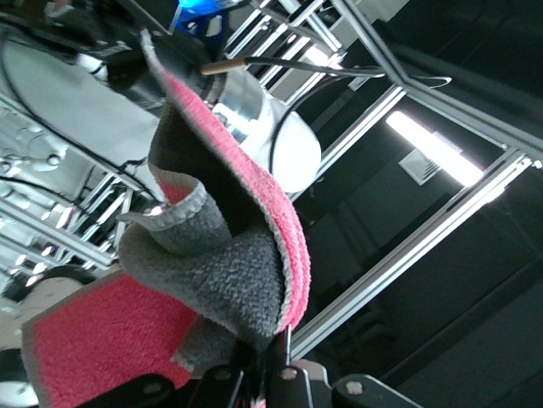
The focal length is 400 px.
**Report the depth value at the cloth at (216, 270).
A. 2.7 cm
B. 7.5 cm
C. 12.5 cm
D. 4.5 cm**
C

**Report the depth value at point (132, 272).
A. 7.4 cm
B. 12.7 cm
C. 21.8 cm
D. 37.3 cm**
B

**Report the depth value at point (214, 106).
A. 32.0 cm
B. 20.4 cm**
A

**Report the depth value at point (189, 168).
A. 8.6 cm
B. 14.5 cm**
B

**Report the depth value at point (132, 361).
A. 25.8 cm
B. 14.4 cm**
B

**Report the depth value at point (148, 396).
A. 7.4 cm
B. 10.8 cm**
B

